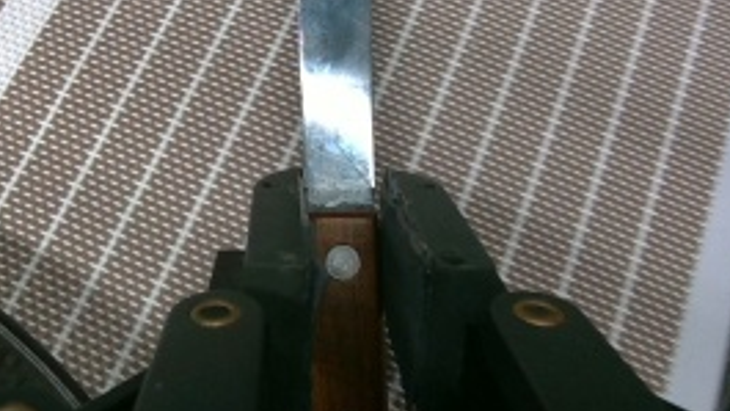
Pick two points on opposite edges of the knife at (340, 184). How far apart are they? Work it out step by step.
Physical size ≈ 1.1 cm
Edge pixels: (304, 184), (373, 184)
Apparent size = 373 - 304 = 69 px
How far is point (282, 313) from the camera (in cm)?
7.1
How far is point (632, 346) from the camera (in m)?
0.12
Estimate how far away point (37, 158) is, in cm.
12.7
